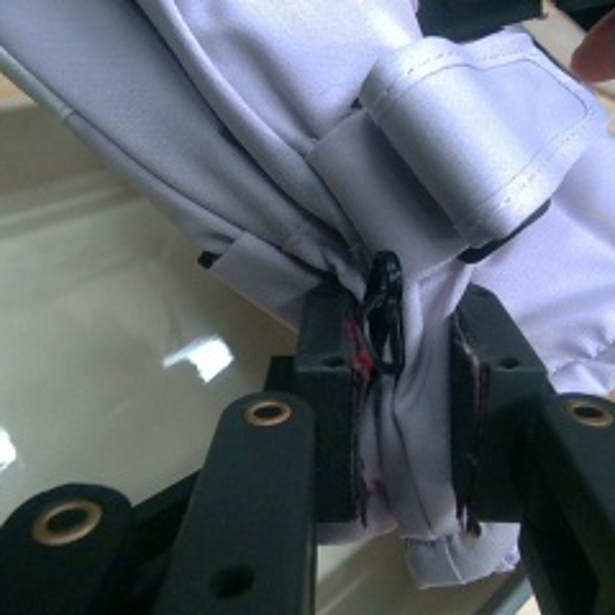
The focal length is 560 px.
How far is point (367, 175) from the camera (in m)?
0.092
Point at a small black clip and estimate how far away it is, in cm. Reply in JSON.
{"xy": [383, 301], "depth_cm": 9.1}
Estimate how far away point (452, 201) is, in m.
0.087
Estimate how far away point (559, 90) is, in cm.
10.7
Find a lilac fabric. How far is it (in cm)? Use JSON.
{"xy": [326, 137], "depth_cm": 9.2}
